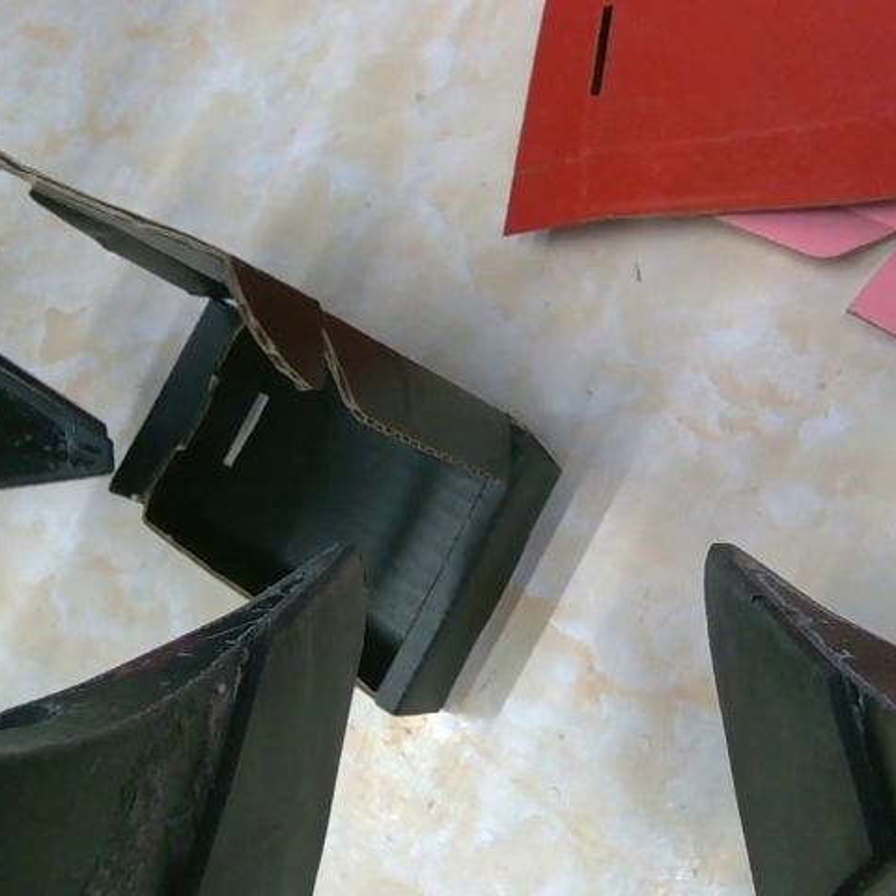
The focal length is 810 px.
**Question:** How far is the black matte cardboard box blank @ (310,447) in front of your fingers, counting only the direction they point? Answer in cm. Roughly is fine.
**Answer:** 10 cm

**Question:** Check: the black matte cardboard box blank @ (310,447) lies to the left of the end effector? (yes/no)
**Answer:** yes

